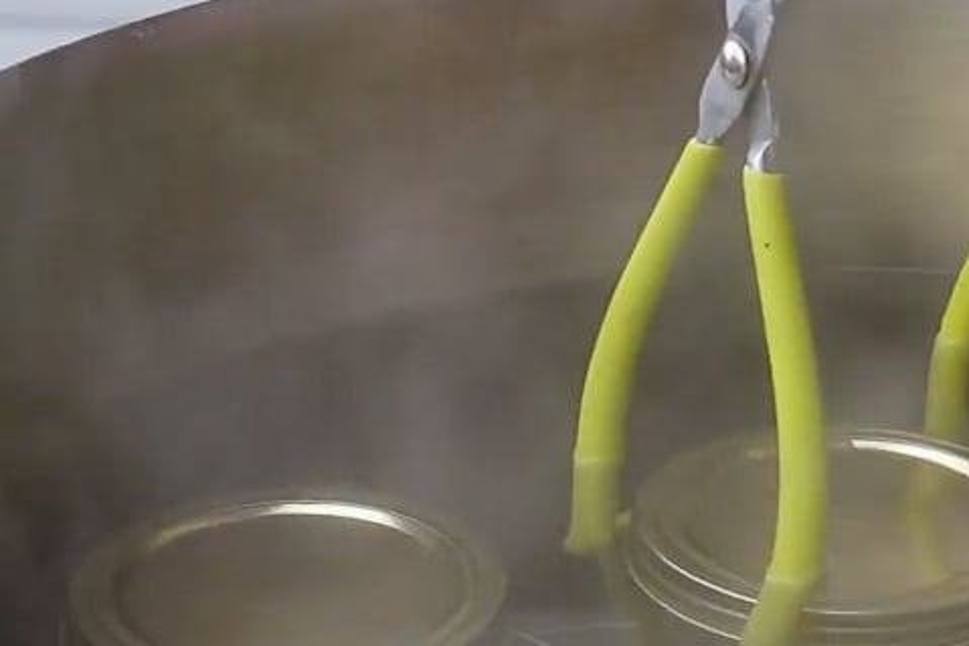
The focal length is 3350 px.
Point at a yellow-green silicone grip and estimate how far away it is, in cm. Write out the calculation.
Location: (787, 412)
Edges: (779, 177), (787, 642)
Apparent span = √((787 - 779)² + (642 - 177)²) = 465 px
Actual span ≈ 7.8 cm
Distance from the camera = focal length × actual span / apparent span = 3350 × 7.8 / 465 = 56.2 cm
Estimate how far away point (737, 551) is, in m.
0.588
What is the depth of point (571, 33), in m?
0.657
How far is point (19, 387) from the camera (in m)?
0.610
